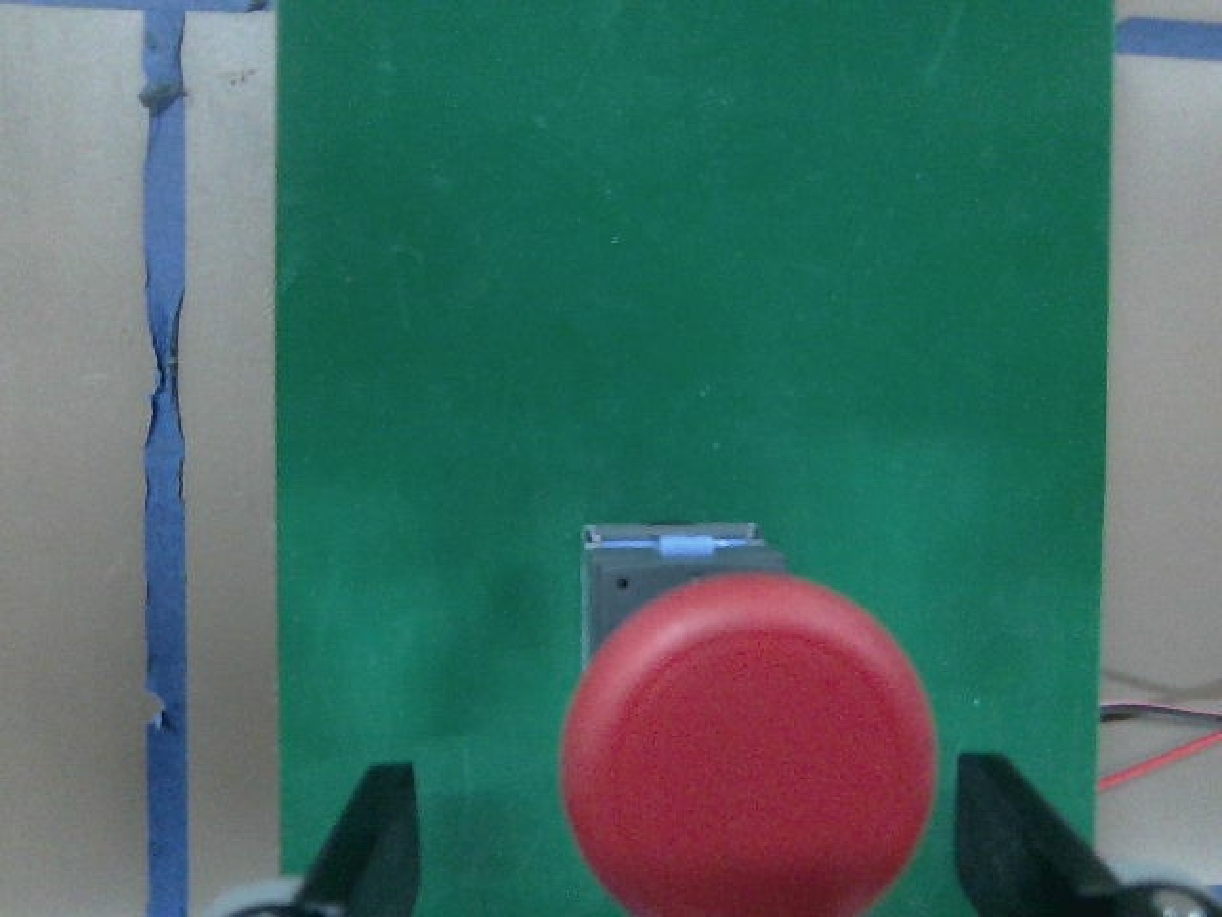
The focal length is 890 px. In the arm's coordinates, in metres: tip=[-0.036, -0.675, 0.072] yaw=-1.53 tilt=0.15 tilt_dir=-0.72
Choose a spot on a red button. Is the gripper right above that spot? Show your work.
Red button: pixel (749, 765)
Spot straight below the gripper: (681, 780)
Error right in the picture ≈ 0.001 m
Error up in the picture ≈ 0.019 m
Picture right, in the arm's axes = (cos(yaw), sin(yaw)) = (cos(-1.53), sin(-1.53)) = (0.041, -0.999)
Picture up, in the arm's axes = (-sin(yaw), cos(yaw)) = (0.999, 0.041)
Move = error right × picture right + error up × picture up = 0.001 × (0.041, -0.999) + 0.019 × (0.999, 0.041) = (0.019, 0.000) m
New position = tip + move = (-0.036, -0.675) + (0.019, 0.000) = (-0.017, -0.675) m
Distance to move = √(0.019² + 0.000²) = 0.019 m
Lined up (within 0.02 m)? 0.019 < 0.02, so yes
